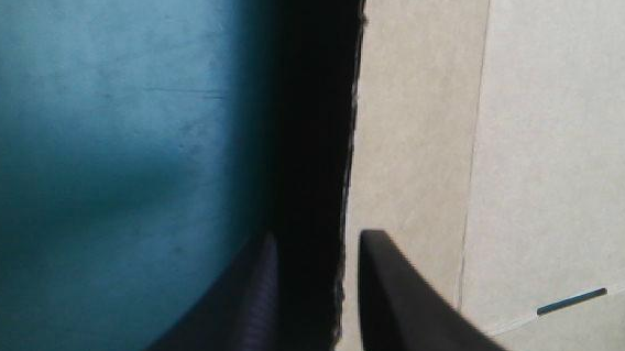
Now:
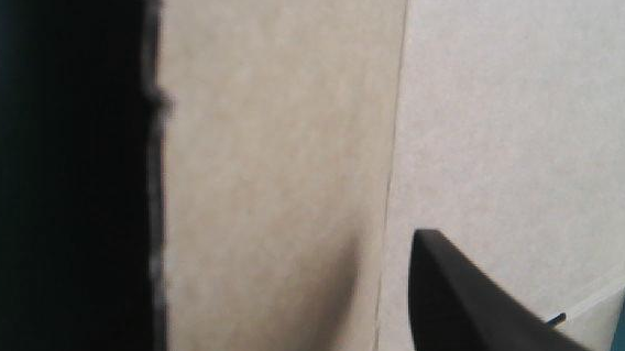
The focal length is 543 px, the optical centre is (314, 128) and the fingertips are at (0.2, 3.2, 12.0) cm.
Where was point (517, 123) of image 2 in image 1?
[562, 120]
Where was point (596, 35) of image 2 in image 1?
[619, 62]
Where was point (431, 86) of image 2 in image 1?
[502, 82]
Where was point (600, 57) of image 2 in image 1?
[623, 79]
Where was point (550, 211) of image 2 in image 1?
[590, 195]
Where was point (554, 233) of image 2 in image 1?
[593, 215]
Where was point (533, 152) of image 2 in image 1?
[574, 143]
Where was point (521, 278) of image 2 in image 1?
[568, 247]
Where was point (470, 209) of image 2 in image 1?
[528, 179]
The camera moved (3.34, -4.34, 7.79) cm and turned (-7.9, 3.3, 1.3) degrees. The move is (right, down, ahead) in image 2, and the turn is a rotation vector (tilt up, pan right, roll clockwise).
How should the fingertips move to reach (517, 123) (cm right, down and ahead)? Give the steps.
In image 1: (562, 120)
Lens distortion: small
Without the rotation = (562, 120) rotated by (7.9, -3.3, -1.3) degrees = (527, 40)
Parallax in y = 40 − 123 = -83 px
Pixels from centre = 40 − 128 = -88 px
Depth = (focal length × move down − pixels from centre × move ahead) ÷ parallax = (543 × (-4.34) − (-88) × 7.79) ÷ (-83) = (-2356.62 − (-685.52)) ÷ (-83) = -1671.1 ÷ (-83) = 20.1 cm
Right of the camera = (x − centre x) × depth ÷ focal length = (517 − 314) × 20.1 ÷ 543 = 7.5 cm
Down from the camera = (y − centre y) × depth ÷ focal length = (123 − 128) × 20.1 ÷ 543 = -0.2 cm
From the fingertips = (right, down, depth) − fingertips = (7.5, -0.2, 20.1) − (0.2, 3.2, 12.0) = (7.3, -3.4, 8.1) cm
Between the fingers? no
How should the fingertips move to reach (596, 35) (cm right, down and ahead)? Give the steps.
In image 1: (619, 62)
Lens distortion: small
Without the rotation = (619, 62) rotated by (7.9, -3.3, -1.3) degrees = (584, -19)
Parallax in y = -19 − 35 = -54 px
Pixels from centre = -19 − 128 = -147 px
Depth = (focal length × move down − pixels from centre × move ahead) ÷ parallax = (543 × (-4.34) − (-147) × 7.79) ÷ (-54) = (-2356.62 − (-1145.13)) ÷ (-54) = -1211.49 ÷ (-54) = 22.4 cm
Right of the camera = (x − centre x) × depth ÷ focal length = (596 − 314) × 22.4 ÷ 543 = 11.6 cm
Down from the camera = (y − centre y) × depth ÷ focal length = (35 − 128) × 22.4 ÷ 543 = -3.8 cm
From the fingertips = (right, down, depth) − fingertips = (11.6, -3.8, 22.4) − (0.2, 3.2, 12.0) = (11.4, -7.0, 10.4) cm
Between the fingers? no
